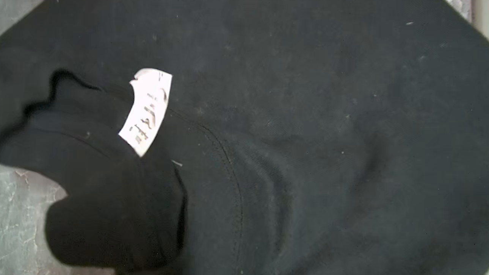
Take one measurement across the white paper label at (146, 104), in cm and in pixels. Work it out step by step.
Actual span ≈ 5.1 cm
Opposite edges: (136, 151), (154, 69)
Apparent span = √((154 − 136)² + (151 − 69)²) = 84 px
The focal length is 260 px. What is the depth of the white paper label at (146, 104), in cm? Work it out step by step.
Depth = focal length × actual span / apparent span = 260 × 5.1 / 84 = 15.8 cm
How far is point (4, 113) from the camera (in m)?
0.160
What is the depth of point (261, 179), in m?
0.131
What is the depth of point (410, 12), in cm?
13.7
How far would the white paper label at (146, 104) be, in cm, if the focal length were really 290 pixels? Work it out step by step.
Depth = focal length × actual span / apparent span = 290 × 5.1 / 84 = 17.6 cm
